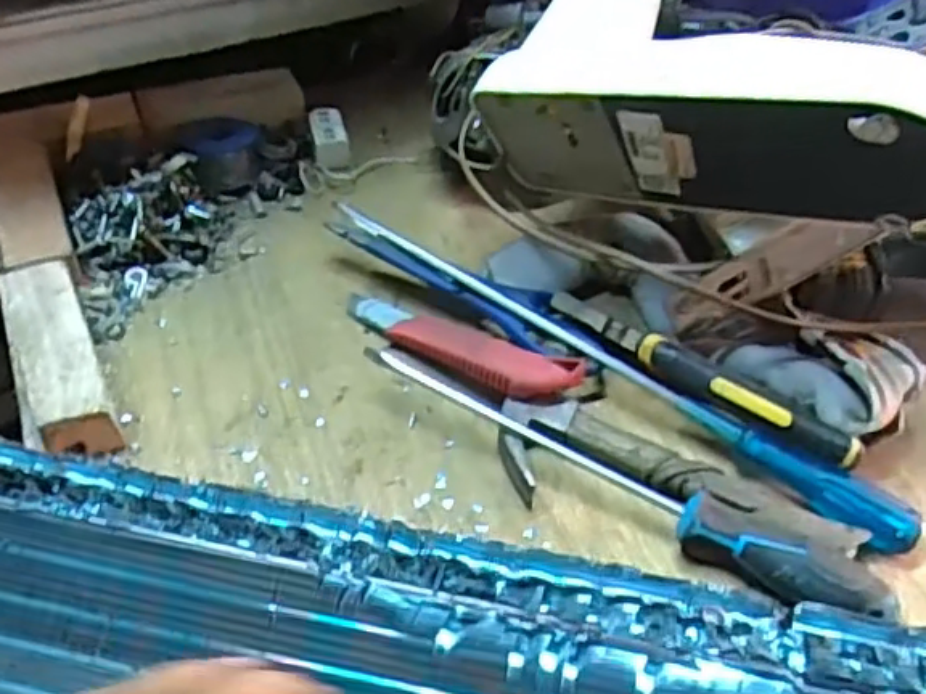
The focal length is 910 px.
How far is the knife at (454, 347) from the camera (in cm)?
55.0
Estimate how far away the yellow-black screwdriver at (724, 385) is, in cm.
52.7
